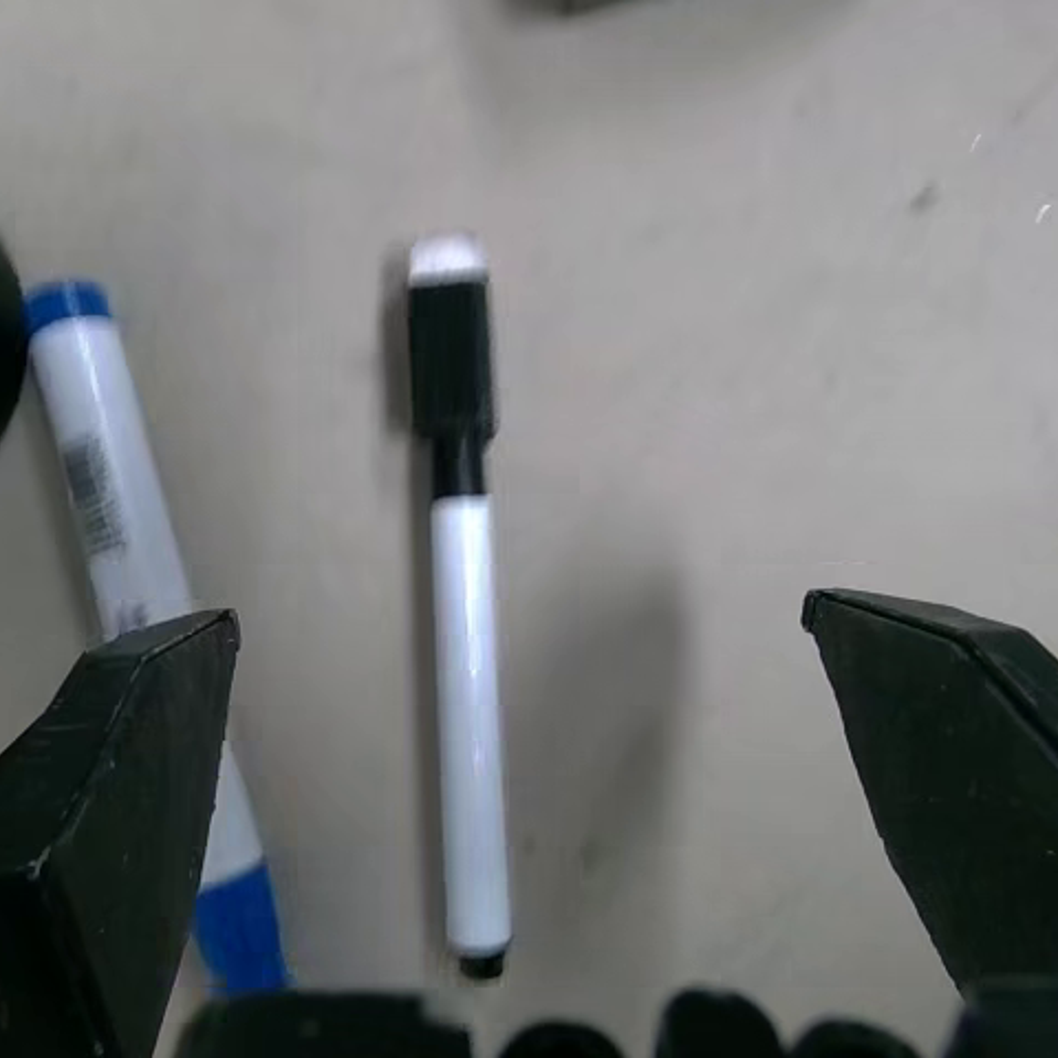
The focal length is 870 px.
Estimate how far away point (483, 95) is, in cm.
14.1
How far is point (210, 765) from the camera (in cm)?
9.2
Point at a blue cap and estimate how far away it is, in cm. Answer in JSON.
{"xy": [69, 298], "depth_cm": 13.5}
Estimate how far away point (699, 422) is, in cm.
13.5
